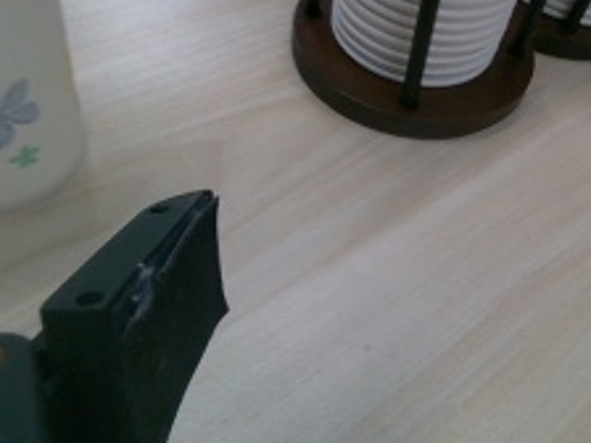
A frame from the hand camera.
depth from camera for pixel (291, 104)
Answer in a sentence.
The z-distance from the camera to pixel (291, 104) is 22.9 cm.
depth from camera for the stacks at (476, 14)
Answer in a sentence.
The z-distance from the camera to the stacks at (476, 14) is 19.6 cm.
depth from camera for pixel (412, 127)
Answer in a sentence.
The z-distance from the camera to pixel (412, 127) is 21.7 cm.
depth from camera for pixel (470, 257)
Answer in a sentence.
The z-distance from the camera to pixel (470, 257) is 19.2 cm.
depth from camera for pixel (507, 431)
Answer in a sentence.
The z-distance from the camera to pixel (507, 431) is 16.0 cm.
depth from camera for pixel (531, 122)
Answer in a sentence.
The z-distance from the camera to pixel (531, 122) is 23.2 cm.
